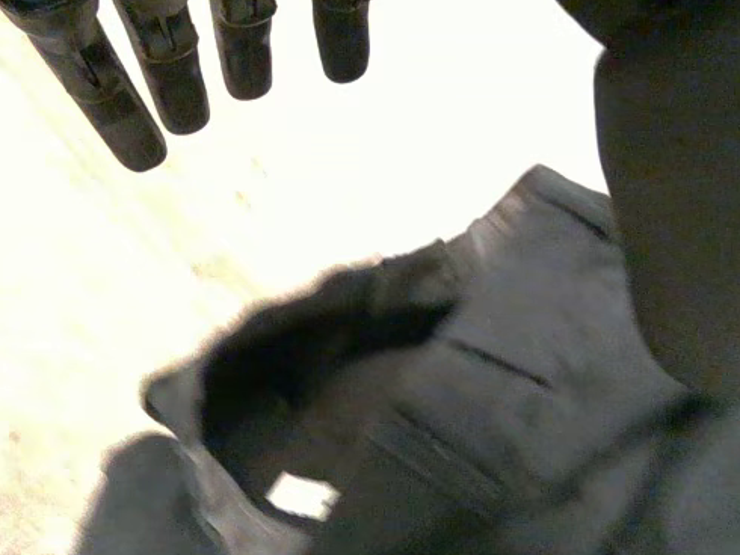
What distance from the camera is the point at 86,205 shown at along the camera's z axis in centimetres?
55.0

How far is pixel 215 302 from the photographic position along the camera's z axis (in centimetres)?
61.2

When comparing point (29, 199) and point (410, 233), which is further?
point (410, 233)

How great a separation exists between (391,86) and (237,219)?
0.26 metres

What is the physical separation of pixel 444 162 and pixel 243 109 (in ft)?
0.90

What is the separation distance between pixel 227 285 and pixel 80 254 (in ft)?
0.47

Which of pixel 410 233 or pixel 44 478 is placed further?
pixel 410 233

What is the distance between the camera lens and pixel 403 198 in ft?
2.43

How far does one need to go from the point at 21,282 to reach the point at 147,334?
0.12 meters

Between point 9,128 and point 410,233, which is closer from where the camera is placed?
point 9,128

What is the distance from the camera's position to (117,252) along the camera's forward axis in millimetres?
562

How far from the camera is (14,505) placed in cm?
51.1

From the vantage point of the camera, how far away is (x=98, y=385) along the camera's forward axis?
1.807 feet

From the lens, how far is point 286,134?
658 mm

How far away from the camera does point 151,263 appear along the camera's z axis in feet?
1.90

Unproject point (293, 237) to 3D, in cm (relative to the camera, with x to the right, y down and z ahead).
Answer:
(-8.5, -4.4, 66.0)

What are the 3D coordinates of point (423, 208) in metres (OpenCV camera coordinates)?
(0.067, -0.086, 0.754)

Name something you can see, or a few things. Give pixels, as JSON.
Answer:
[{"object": "rumpled waistband", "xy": [331, 376]}]
